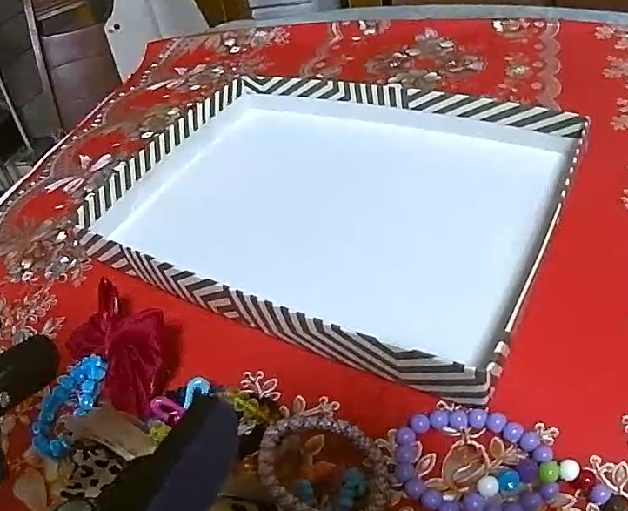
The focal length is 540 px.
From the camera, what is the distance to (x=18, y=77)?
218.2 centimetres

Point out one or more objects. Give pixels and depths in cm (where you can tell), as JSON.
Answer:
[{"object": "blue bead bracelet", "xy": [62, 415]}, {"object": "purple bead bracelet", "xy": [466, 463]}, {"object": "red bow", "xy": [127, 341], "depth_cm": 29.7}]

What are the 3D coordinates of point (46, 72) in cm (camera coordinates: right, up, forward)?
(-70.3, 44.4, 117.8)

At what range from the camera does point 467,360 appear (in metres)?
0.257

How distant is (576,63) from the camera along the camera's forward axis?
0.468m

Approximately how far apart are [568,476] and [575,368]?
6.6 centimetres

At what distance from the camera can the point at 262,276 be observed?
34.0cm

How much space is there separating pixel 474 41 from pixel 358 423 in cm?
46.2

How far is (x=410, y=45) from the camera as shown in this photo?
56.7 centimetres

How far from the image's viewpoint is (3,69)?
2.082 m

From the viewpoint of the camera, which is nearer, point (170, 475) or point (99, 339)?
point (170, 475)

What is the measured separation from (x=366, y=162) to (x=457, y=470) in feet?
0.818

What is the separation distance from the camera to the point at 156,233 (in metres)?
0.404

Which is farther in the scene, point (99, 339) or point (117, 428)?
point (99, 339)

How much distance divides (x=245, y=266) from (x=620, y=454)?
249 mm

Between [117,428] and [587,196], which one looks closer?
[117,428]

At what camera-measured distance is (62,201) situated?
1.621 ft

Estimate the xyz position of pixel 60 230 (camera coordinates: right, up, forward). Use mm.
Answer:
(-239, 22, 456)
